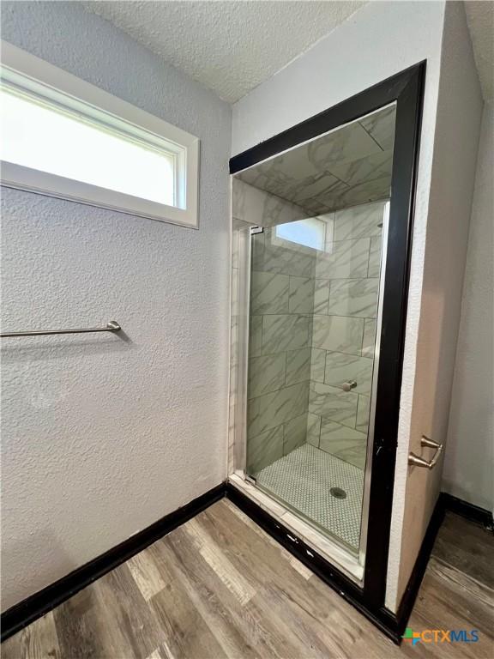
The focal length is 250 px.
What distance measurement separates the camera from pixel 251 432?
70.7 inches

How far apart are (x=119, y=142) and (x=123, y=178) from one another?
0.55 ft

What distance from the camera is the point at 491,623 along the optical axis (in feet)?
3.29

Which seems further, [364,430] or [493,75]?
[364,430]

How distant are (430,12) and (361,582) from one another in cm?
205

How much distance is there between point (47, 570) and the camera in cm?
102

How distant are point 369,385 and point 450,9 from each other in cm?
170

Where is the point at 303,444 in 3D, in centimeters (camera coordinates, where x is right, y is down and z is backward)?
(49, 101, -222)

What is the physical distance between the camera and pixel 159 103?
3.83 feet

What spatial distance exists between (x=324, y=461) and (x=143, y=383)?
1.58 metres

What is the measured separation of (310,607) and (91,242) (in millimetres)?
1731

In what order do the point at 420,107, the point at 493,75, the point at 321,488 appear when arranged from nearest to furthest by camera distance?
the point at 420,107, the point at 493,75, the point at 321,488

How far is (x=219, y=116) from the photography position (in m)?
1.38

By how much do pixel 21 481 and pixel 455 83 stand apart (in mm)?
2144

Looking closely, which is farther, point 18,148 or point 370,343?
point 370,343

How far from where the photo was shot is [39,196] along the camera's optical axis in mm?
909

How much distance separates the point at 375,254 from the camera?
5.65 ft

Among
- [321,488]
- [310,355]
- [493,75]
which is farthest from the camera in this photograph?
[310,355]

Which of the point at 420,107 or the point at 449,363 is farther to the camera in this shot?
the point at 449,363

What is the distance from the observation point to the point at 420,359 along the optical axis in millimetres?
906

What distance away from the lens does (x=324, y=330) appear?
2080 mm

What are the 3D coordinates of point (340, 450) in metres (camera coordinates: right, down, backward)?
(0.75, 0.97, -2.04)

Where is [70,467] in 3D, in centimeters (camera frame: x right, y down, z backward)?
(-73, 57, -105)
